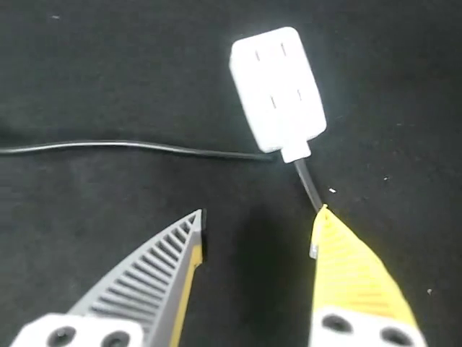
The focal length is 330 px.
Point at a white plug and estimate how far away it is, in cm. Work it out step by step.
Pixel: (273, 77)
Edges: (259, 34), (300, 158)
Size in the image = √((300 - 259)² + (158 - 34)²) = 131 px
Physical size ≈ 5.4 cm
Distance = focal length · physical size / size in the image = 330 · 5.4 / 131 = 13.6 cm
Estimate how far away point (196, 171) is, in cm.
15.0
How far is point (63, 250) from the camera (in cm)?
14.2
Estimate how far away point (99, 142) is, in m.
0.152
